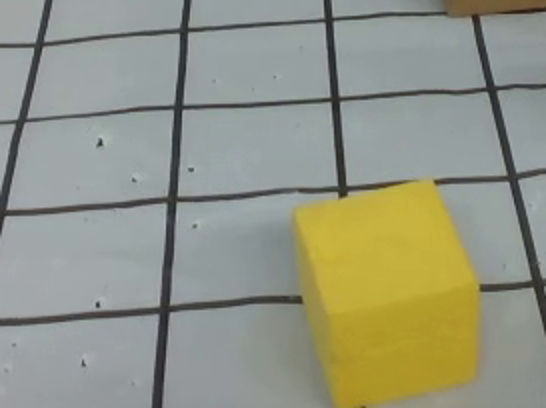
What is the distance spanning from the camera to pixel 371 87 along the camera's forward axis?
372 millimetres

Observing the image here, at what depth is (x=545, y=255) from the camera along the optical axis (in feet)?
1.036

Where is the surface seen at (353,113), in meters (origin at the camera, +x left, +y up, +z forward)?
(-0.024, 0.028, 0.364)

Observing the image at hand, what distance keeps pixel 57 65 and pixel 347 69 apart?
0.309ft

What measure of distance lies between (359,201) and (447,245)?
0.084ft

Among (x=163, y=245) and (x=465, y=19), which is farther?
(x=465, y=19)

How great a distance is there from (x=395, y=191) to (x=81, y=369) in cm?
8.9

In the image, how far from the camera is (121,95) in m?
0.378

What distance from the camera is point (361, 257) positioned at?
0.276 metres

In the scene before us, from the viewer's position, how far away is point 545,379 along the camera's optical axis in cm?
28.8

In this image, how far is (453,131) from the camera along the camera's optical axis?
35.4 centimetres

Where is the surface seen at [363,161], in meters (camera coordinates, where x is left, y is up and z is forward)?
(-0.026, 0.012, 0.348)

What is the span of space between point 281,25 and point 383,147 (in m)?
0.070

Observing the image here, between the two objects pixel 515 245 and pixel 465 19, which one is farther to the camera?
pixel 465 19

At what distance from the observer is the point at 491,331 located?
30.0cm

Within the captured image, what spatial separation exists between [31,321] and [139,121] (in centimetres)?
7.9

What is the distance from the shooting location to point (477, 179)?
0.339 m

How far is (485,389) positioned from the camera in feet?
0.944

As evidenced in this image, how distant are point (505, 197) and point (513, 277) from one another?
30 millimetres

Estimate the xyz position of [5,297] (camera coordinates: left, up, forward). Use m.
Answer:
(0.070, -0.024, 0.322)
